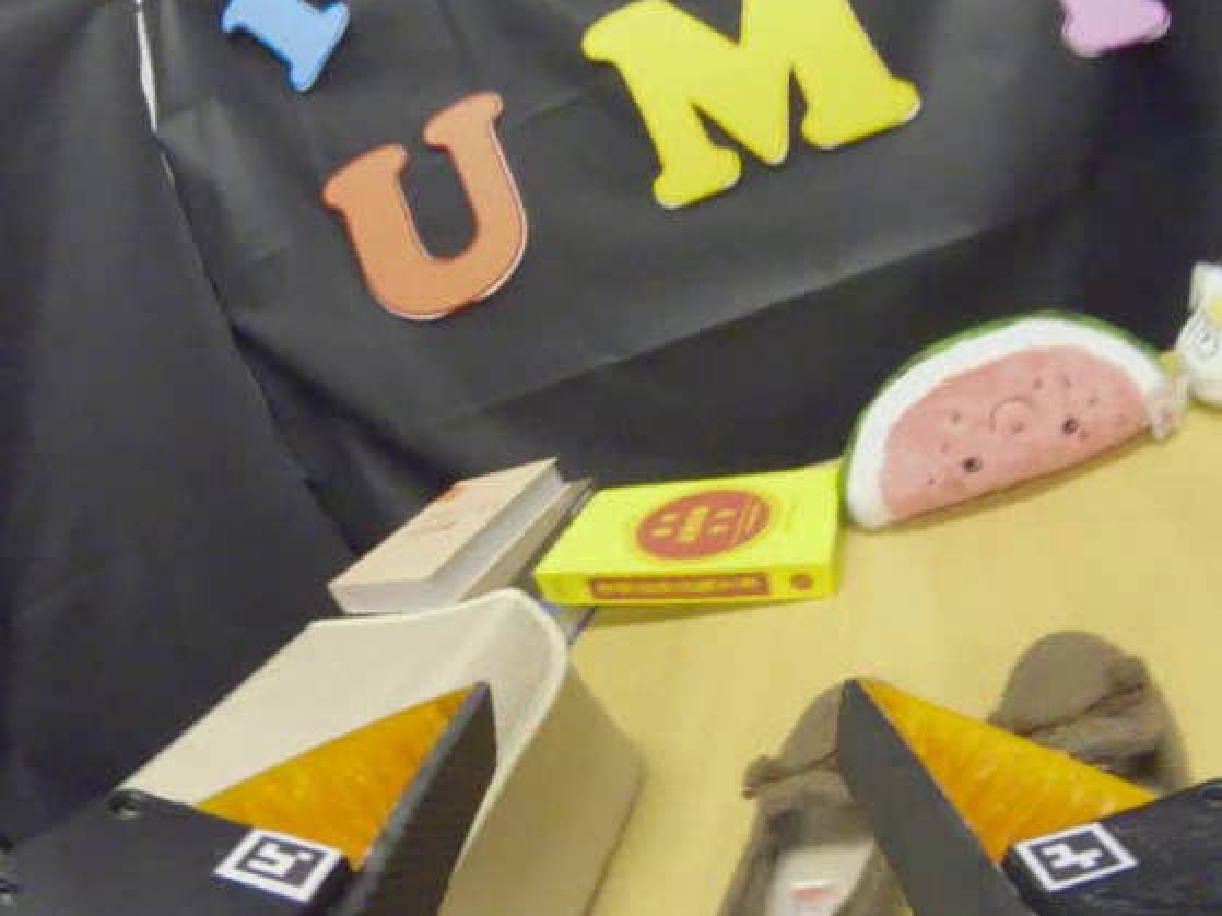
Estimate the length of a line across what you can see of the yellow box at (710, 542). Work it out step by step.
Physical size ≈ 26.4 cm
Opposite edges: (539, 564), (841, 526)
Size in the image = √((841 - 539)² + (564 - 526)²) = 304 px
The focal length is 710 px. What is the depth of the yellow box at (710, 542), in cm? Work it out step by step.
Depth = focal length · physical size / size in the image = 710 · 26.4 / 304 = 61.7 cm
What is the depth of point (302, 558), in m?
1.010
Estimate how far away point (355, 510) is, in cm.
108.2
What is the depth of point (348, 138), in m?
0.954
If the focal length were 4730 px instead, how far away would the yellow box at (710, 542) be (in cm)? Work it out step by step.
Depth = focal length · physical size / size in the image = 4730 · 26.4 / 304 = 410.8 cm
